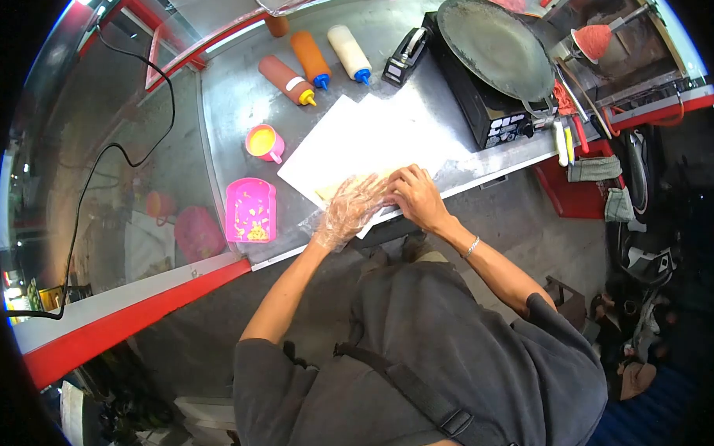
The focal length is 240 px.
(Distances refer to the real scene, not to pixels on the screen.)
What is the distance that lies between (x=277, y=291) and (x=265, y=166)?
11.94 inches

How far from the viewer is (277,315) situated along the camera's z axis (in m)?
0.393

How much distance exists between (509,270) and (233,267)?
1.873ft

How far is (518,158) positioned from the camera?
0.546 metres

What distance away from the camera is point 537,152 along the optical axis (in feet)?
1.785

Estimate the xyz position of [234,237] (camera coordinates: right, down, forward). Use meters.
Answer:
(-0.312, 0.037, 0.557)

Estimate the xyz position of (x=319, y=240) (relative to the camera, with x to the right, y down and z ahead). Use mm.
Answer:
(-77, 36, 493)

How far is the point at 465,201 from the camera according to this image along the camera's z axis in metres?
1.506

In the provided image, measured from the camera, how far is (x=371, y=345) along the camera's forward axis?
1.070ft

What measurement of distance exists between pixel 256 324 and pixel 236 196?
326 millimetres

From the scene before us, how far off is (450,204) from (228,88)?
1.393 metres

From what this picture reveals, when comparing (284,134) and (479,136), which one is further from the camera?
(284,134)

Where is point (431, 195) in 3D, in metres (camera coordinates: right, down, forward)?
(0.137, -0.051, 0.431)

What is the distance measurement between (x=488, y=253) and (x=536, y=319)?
0.537 feet

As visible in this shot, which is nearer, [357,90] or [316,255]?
[316,255]

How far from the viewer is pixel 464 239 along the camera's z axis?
1.393 feet

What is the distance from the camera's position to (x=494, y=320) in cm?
27.8

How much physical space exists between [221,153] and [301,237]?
12.75 inches

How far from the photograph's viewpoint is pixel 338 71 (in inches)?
21.40

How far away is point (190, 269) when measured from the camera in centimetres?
36.5

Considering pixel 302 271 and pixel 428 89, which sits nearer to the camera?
pixel 302 271
